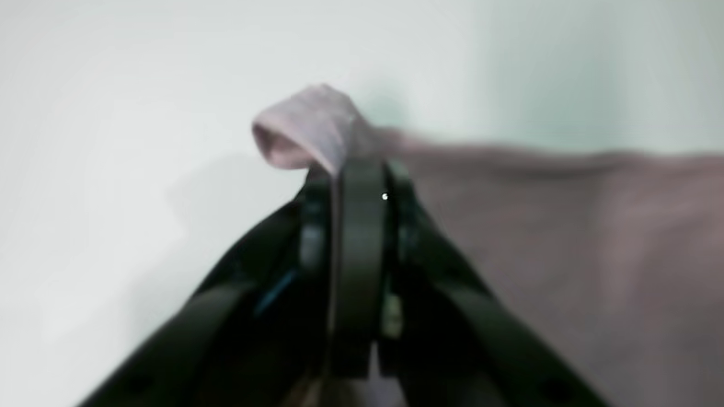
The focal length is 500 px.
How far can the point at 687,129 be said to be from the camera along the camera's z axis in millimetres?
187

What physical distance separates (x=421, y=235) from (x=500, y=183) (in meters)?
0.088

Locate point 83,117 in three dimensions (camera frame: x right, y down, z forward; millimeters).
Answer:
(-84, -26, 150)

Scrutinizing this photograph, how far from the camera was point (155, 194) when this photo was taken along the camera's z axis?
151 mm

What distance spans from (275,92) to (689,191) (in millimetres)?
154

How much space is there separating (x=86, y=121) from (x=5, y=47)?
32 millimetres

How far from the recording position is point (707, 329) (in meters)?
0.179

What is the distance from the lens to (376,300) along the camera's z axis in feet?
0.306

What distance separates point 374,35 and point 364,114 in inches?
1.09

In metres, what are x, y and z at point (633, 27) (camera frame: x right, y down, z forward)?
(0.101, -0.066, 0.189)

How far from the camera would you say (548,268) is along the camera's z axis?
0.563 feet

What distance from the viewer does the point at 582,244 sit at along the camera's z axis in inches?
6.90

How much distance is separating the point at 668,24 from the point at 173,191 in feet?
0.621

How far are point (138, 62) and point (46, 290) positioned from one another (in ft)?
0.240

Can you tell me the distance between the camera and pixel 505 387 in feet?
0.200

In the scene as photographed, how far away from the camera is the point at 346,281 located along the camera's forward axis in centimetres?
9.2

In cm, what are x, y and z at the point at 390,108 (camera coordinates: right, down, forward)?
(0.9, -3.2, 16.8)

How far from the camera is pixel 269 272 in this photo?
86 mm
